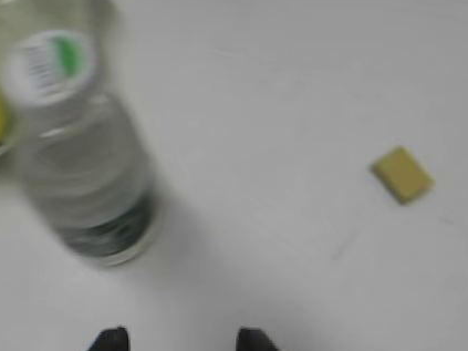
### If x increases rightward in the image, is the image x of the bottle near (100, 208) minus the image x of the yellow eraser near (397, 169) positive or negative?
negative

### Is it wrong to say the yellow eraser near (397, 169) isn't to the right of the bottle near (100, 208)?
yes

